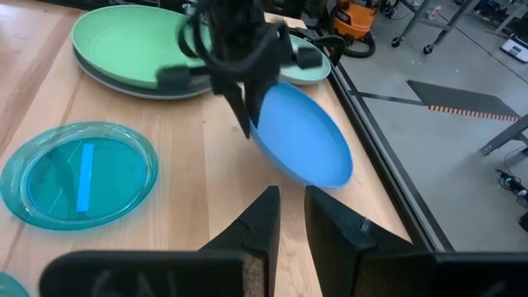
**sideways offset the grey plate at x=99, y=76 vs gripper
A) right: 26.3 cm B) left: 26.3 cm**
B

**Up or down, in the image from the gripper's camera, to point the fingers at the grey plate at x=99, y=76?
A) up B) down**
A

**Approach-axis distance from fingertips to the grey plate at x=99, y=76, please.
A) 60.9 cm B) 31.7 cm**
B

